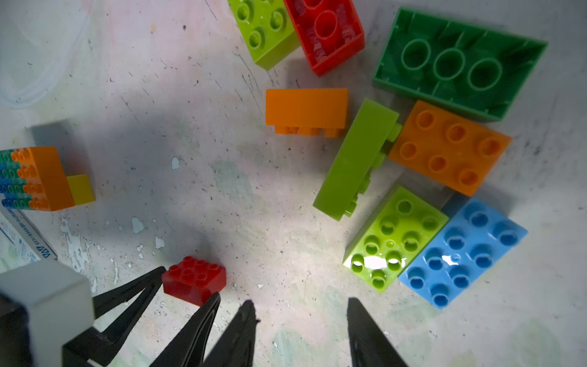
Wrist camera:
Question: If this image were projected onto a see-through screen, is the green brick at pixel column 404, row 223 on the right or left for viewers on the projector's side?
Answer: right

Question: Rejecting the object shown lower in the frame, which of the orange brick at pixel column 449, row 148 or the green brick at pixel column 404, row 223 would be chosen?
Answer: the orange brick

